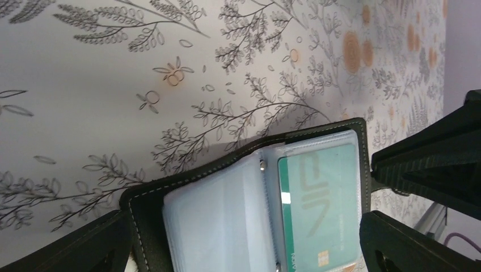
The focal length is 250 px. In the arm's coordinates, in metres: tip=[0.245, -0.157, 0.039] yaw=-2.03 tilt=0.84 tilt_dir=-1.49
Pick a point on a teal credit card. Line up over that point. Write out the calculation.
Teal credit card: at (317, 173)
Going straight down, the gripper lands at: (206, 207)
Gap right in the picture ≈ 0.072 m
Gap up in the picture ≈ 0.008 m
Picture right, in the arm's axes = (cos(yaw), sin(yaw)) = (cos(-2.03), sin(-2.03)) = (-0.443, -0.896)
Picture up, in the arm's axes = (-sin(yaw), cos(yaw)) = (0.896, -0.443)
Move = gap right × picture right + gap up × picture up = 0.072 × (-0.443, -0.896) + 0.008 × (0.896, -0.443) = (-0.025, -0.068) m
New position = tip + move = (0.245, -0.157) + (-0.025, -0.068) = (0.220, -0.225) m
Distance to move = √((-0.025)² + (-0.068)²) = 0.072 m
Already lined up (within 0.02 m)? 0.072 ≥ 0.02, so no
